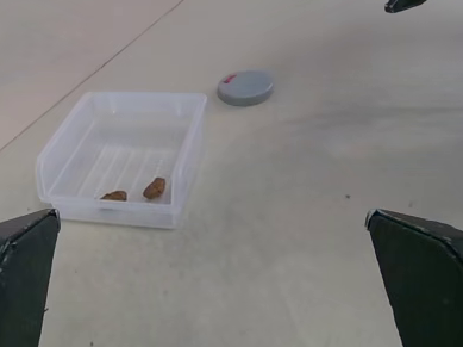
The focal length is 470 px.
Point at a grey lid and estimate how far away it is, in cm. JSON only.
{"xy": [243, 88], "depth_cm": 41.9}
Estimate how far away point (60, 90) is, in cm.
47.3
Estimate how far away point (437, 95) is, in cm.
38.9
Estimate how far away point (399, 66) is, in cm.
43.2
